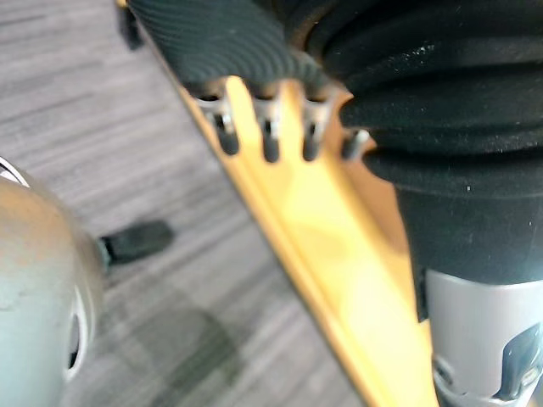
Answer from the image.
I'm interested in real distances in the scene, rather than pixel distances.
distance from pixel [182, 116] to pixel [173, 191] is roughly 17.9 centimetres
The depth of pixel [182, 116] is 59.5 centimetres.
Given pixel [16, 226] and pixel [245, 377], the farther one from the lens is pixel [245, 377].
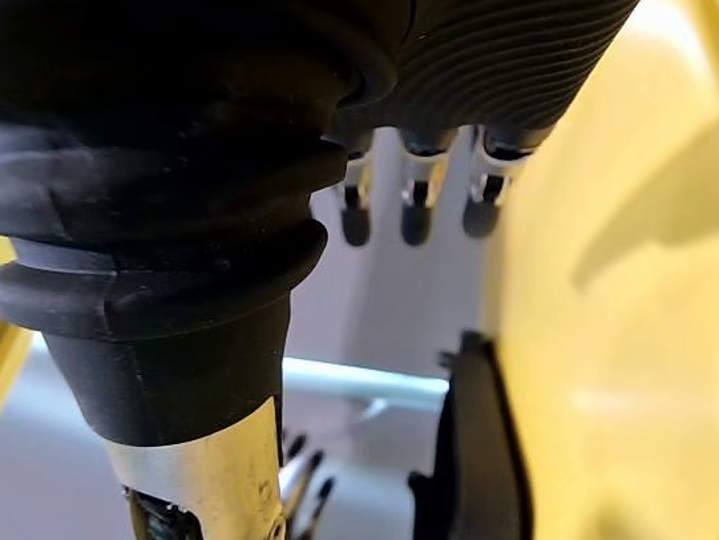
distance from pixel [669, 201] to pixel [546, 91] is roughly 16.3 centimetres
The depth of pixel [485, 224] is 17.0 centimetres.
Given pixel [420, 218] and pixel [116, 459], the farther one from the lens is pixel [420, 218].
